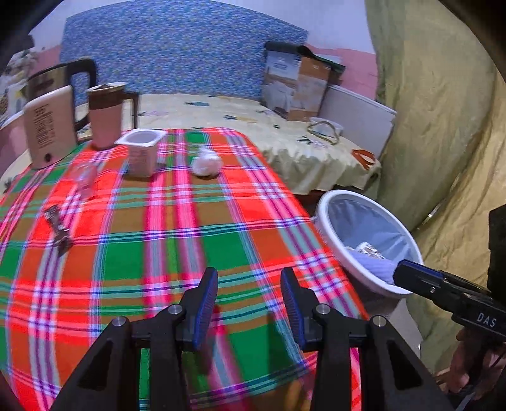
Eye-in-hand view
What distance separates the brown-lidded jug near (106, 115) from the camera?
The camera is 25.5 centimeters from the brown-lidded jug near (106, 115).
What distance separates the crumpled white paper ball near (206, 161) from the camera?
The camera is 26.9 centimeters from the crumpled white paper ball near (206, 161).
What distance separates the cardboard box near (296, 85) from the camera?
The camera is 100.8 centimeters from the cardboard box near (296, 85).
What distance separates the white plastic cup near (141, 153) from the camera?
The camera is 22.7 centimeters from the white plastic cup near (141, 153).
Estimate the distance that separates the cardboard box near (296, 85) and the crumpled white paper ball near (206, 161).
I get 113.8 centimeters.
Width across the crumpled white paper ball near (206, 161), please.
Looks like 4.3 centimeters.
